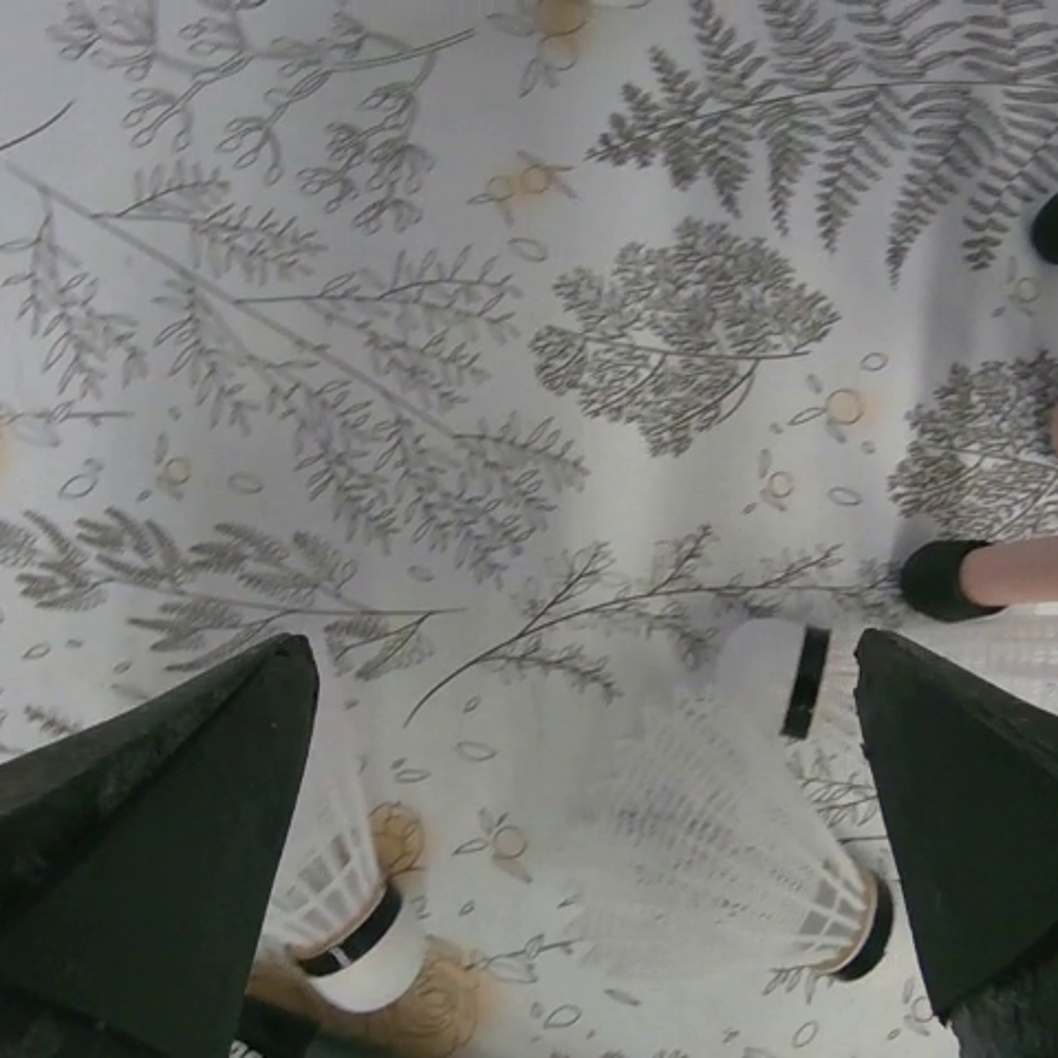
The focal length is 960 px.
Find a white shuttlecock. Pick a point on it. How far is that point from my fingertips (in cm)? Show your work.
Where the fingertips would meet: at (583, 657), depth ≈ 14.9 cm
White shuttlecock: at (719, 882), depth ≈ 23.3 cm
Forward = object depth − fingertip depth = 23.3 − 14.9 = 8.4 cm
Right of the fingertips ≈ 3.3 cm
Down from the fingertips ≈ 6.6 cm
Distance = √(forward² + right² + down²) = √(8.4² + 3.3² + 6.6²) = 11.2 cm
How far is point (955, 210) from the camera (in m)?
0.244
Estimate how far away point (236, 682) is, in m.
0.121
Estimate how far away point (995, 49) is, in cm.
24.6
